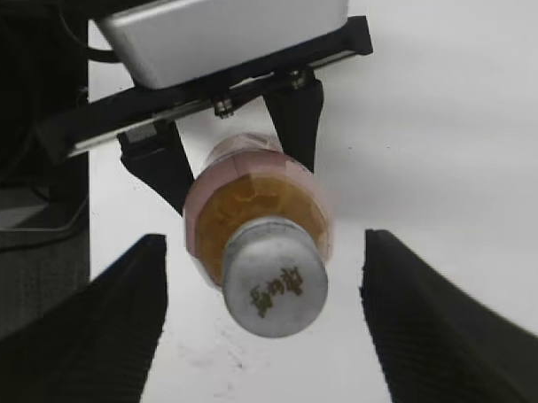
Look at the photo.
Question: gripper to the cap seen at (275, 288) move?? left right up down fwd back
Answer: 0.2 cm right, 0.2 cm down, 0.8 cm back

